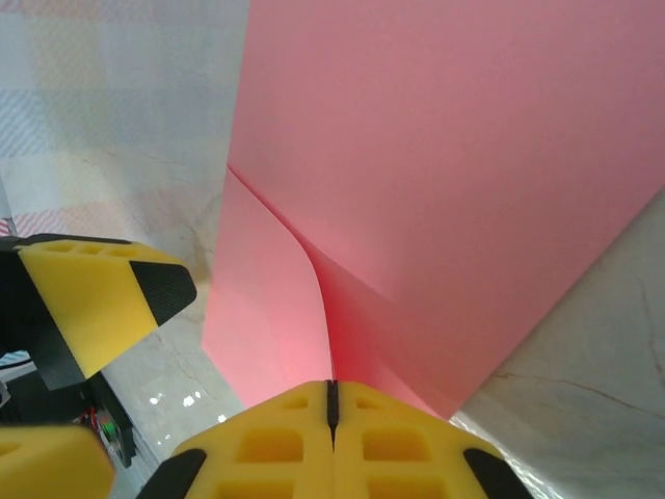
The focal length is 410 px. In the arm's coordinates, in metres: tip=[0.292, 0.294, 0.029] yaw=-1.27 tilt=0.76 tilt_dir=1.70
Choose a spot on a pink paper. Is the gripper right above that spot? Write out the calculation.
Pink paper: pixel (453, 153)
Where the gripper would land: (385, 367)
Error right in the image ≈ 0.015 m
Error up in the image ≈ 0.055 m
Image right, in the arm's axes = (cos(yaw), sin(yaw)) = (cos(-1.27), sin(-1.27)) = (0.296, -0.955)
Image up, in the arm's axes = (-sin(yaw), cos(yaw)) = (0.955, 0.296)
Move = error right · image right + error up · image up = 0.015 · (0.296, -0.955) + 0.055 · (0.955, 0.296) = (0.057, 0.002) m
Target = tip + move = (0.292, 0.294) + (0.057, 0.002) = (0.349, 0.296) m
Distance to move = √(0.057² + 0.002²) = 0.057 m
Lined up (within 0.02 m)? 0.057 ≥ 0.02, so no
